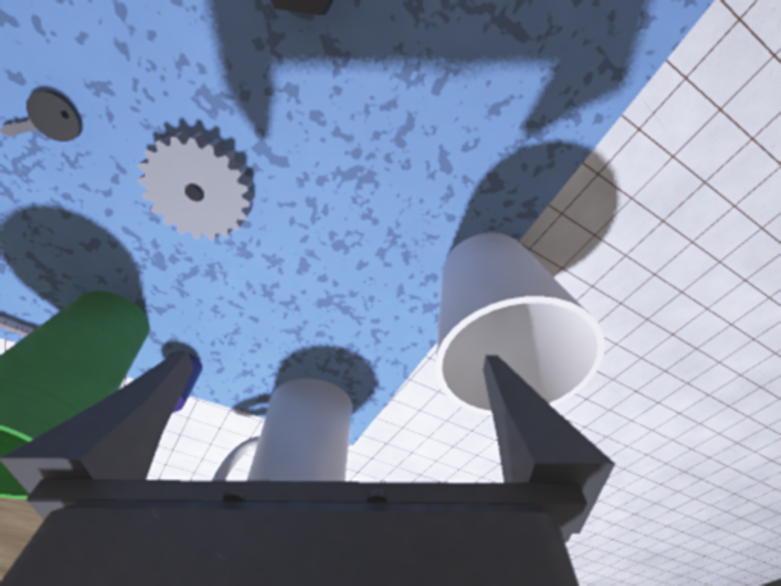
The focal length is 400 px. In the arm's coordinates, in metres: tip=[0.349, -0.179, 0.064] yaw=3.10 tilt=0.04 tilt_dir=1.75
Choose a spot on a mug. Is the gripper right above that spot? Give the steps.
Mug: pixel (299, 435)
Where the gripper would land: (356, 229)
Gap right in the image ≈ -0.041 m
Gap up in the image ≈ -0.127 m
Image right, in the arm's axes = (cos(yaw), sin(yaw)) = (cos(3.10), sin(3.10)) = (-0.999, 0.042)
Image up, in the arm's axes = (-sin(yaw), cos(yaw)) = (-0.042, -0.999)
Move = gap right × image right + gap up × image up = -0.041 × (-0.999, 0.042) + (-0.127) × (-0.042, -0.999) = (0.046, 0.125) m
Goal = tip + move = (0.349, -0.179) + (0.046, 0.125) = (0.395, -0.054) m
Length of the move = √(0.046² + 0.125²) = 0.133 m
Lined up (within 0.02 m)? 0.133 ≥ 0.02, so no
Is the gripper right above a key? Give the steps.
Key: pixel (49, 118)
Where the gripper would land: (356, 229)
Gap right in the image ≈ -0.146 m
Gap up in the image ≈ 0.063 m
Image right, in the arm's axes = (cos(yaw), sin(yaw)) = (cos(3.10), sin(3.10)) = (-0.999, 0.042)
Image up, in the arm's axes = (-sin(yaw), cos(yaw)) = (-0.042, -0.999)
Move = gap right × image right + gap up × image up = -0.146 × (-0.999, 0.042) + 0.063 × (-0.042, -0.999) = (0.143, -0.069) m
Goal = tip + move = (0.349, -0.179) + (0.143, -0.069) = (0.492, -0.248) m
Length of the move = √(0.143² + (-0.069)²) = 0.159 m
Lined up (within 0.02 m)? 0.159 ≥ 0.02, so no
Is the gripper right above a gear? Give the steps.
Gear: pixel (205, 170)
Where the gripper would land: (356, 229)
Gap right in the image ≈ -0.074 m
Gap up in the image ≈ 0.040 m
Image right, in the arm's axes = (cos(yaw), sin(yaw)) = (cos(3.10), sin(3.10)) = (-0.999, 0.042)
Image up, in the arm's axes = (-sin(yaw), cos(yaw)) = (-0.042, -0.999)
Move = gap right × image right + gap up × image up = -0.074 × (-0.999, 0.042) + 0.040 × (-0.042, -0.999) = (0.072, -0.043) m
Goal = tip + move = (0.349, -0.179) + (0.072, -0.043) = (0.421, -0.222) m
Length of the move = √(0.072² + (-0.043)²) = 0.084 m
Lined up (within 0.02 m)? 0.084 ≥ 0.02, so no
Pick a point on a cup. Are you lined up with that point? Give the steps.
Cup: pixel (510, 331)
Where the gripper would land: (356, 229)
Gap right in the image ≈ 0.093 m
Gap up in the image ≈ -0.054 m
Image right, in the arm's axes = (cos(yaw), sin(yaw)) = (cos(3.10), sin(3.10)) = (-0.999, 0.042)
Image up, in the arm's axes = (-sin(yaw), cos(yaw)) = (-0.042, -0.999)
Move = gap right × image right + gap up × image up = 0.093 × (-0.999, 0.042) + (-0.054) × (-0.042, -0.999) = (-0.091, 0.058) m
Goal = tip + move = (0.349, -0.179) + (-0.091, 0.058) = (0.258, -0.121) m
Length of the move = √((-0.091)² + 0.058²) = 0.108 m
Lined up (within 0.02 m)? 0.108 ≥ 0.02, so no
